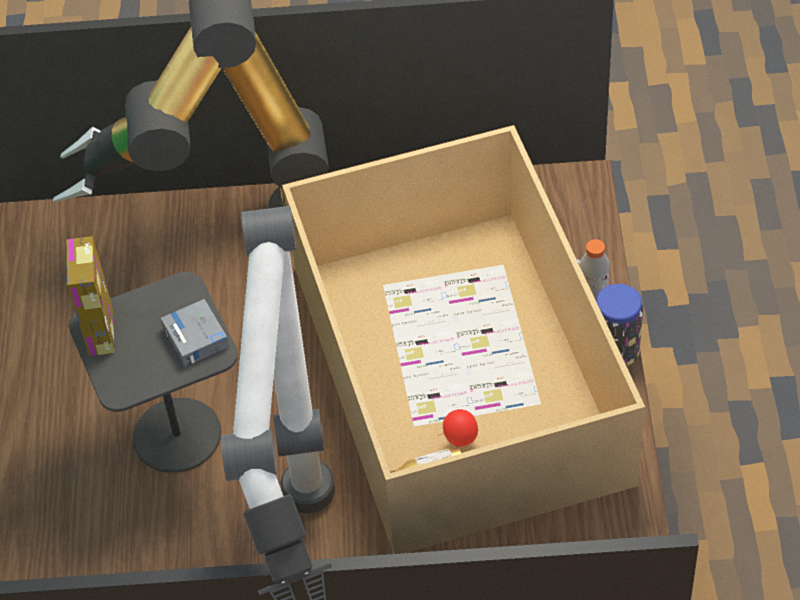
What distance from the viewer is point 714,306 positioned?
418.4 cm

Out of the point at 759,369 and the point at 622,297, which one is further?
the point at 759,369

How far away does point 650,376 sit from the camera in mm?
4078

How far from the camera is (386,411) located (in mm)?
3071

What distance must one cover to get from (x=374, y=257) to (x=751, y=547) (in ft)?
3.572

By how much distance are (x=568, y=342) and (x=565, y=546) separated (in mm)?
540

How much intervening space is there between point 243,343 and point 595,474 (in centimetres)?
62.4

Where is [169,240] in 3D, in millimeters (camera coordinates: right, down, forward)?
(-406, -105, 3322)

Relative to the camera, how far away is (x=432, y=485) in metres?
2.784

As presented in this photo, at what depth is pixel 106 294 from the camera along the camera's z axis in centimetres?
283.7

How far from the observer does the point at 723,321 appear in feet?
13.641

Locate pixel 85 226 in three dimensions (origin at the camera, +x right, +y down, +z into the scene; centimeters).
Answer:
(-55.9, -13.1, 335.1)

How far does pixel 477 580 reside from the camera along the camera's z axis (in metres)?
2.712

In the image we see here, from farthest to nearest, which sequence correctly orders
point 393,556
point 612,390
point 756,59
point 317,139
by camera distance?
1. point 756,59
2. point 317,139
3. point 612,390
4. point 393,556

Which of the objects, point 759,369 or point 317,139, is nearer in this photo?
point 317,139

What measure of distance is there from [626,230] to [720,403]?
1.688 feet

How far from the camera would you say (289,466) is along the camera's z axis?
114.49 inches
